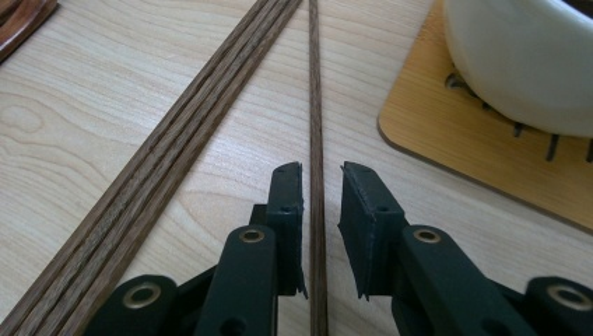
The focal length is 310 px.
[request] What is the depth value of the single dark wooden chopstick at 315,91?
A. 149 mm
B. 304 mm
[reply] A
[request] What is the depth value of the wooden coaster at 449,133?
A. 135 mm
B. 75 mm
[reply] A
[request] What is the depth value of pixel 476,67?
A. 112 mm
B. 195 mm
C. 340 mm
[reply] A
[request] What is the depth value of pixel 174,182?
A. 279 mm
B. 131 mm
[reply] B
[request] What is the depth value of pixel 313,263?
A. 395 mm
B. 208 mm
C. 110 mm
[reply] C
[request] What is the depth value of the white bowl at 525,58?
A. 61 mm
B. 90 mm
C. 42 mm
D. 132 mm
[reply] B
